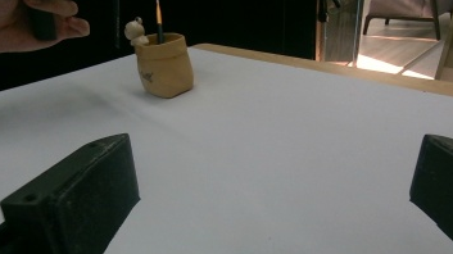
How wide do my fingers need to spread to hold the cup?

2.9 in or so.

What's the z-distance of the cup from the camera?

Its depth is about 15.1 in.

